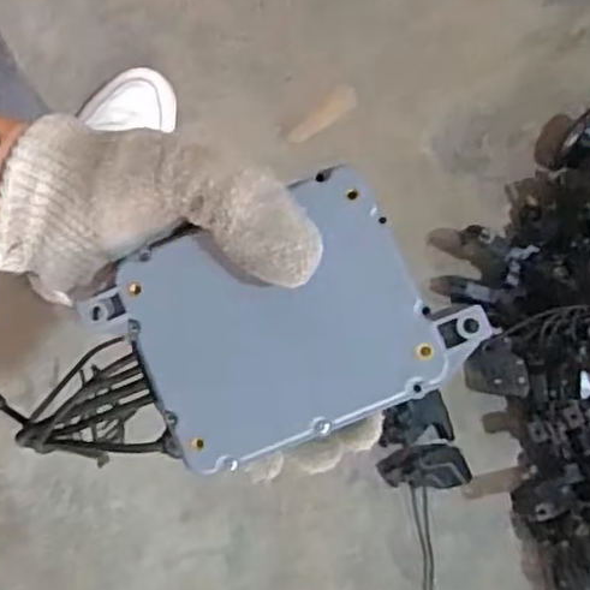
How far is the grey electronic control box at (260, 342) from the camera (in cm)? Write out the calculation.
Endpoints: (175, 447), (482, 311)
Actual span ≈ 12.1 cm
Span in pixels = sqrt((482 - 175)^2 + (447 - 311)^2) = 336 px
Focal length ≈ 760 px
Distance = focal length * actual span / span in pixels = 760 * 12.1 / 336 = 27.4 cm
